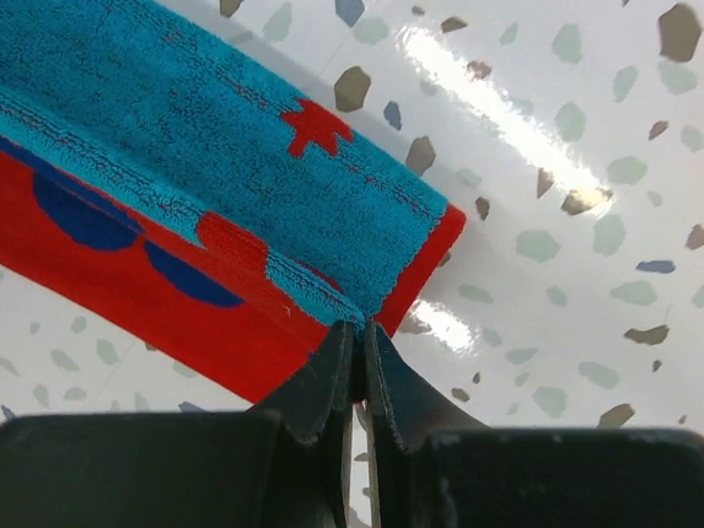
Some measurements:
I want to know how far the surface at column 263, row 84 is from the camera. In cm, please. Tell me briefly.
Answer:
19.7 cm, roughly.
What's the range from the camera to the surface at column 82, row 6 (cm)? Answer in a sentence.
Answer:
The surface at column 82, row 6 sits about 19.7 cm away.
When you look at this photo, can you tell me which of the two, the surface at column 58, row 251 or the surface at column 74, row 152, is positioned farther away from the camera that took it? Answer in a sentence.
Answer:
That would be the surface at column 58, row 251.
